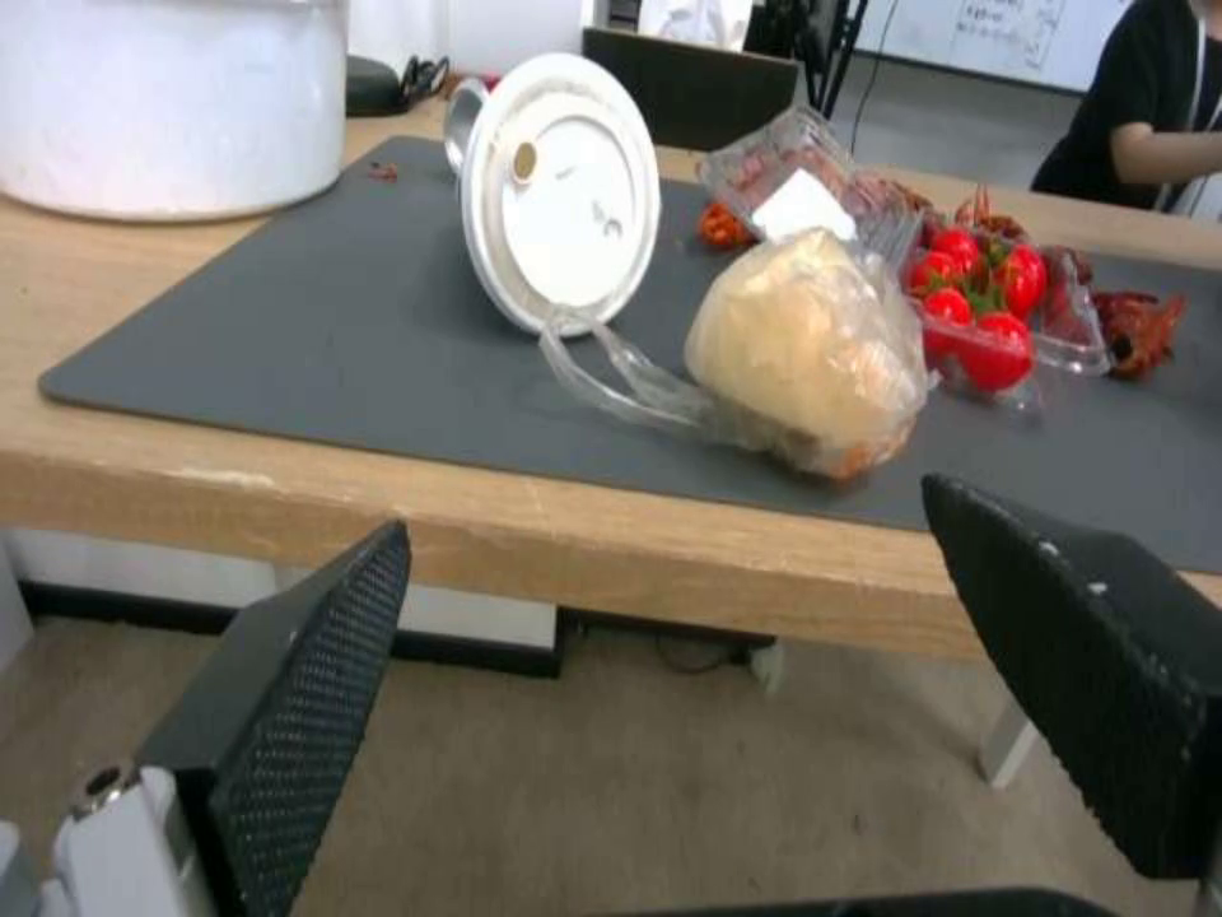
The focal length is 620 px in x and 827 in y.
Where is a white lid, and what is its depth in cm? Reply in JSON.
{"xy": [561, 195], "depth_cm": 25.9}
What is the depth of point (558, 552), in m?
0.193
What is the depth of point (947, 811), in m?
1.040
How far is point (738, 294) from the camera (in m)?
0.212
